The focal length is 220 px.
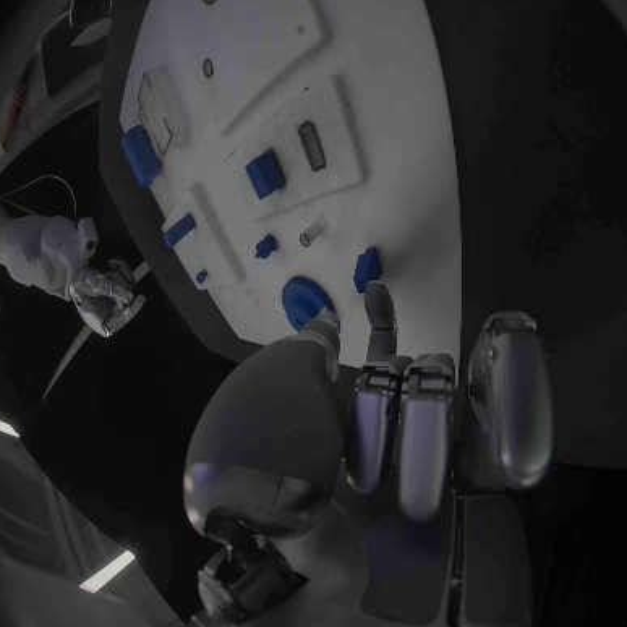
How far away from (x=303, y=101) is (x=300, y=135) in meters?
0.017

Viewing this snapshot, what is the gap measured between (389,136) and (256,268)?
0.582 ft

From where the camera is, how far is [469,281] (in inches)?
4.70

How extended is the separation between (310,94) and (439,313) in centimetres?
14.1

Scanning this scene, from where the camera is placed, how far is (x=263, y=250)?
19.2 centimetres

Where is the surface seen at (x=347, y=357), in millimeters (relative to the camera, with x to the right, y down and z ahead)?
(37, 39, 240)

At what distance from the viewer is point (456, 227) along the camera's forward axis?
0.341ft

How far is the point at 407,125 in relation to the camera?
0.090 meters

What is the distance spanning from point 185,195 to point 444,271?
258 mm

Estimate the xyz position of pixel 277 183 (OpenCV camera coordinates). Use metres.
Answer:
(-0.025, -0.069, 0.139)

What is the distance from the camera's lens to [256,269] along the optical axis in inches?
9.54

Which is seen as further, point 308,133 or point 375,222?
point 375,222

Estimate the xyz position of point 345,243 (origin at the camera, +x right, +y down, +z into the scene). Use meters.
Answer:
(0.023, -0.041, 0.158)

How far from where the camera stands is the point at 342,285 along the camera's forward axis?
18.3 cm

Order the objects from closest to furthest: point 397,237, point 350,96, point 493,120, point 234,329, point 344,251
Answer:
1. point 493,120
2. point 350,96
3. point 397,237
4. point 344,251
5. point 234,329

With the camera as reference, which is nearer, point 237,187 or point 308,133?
point 308,133

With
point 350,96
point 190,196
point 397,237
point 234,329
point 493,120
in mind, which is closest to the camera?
point 493,120

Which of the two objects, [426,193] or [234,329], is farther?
[234,329]

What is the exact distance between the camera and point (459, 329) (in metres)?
0.138

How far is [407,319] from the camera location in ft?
0.536

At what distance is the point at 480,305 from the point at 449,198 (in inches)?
2.57

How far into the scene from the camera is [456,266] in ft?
0.381

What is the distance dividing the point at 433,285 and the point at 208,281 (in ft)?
0.953
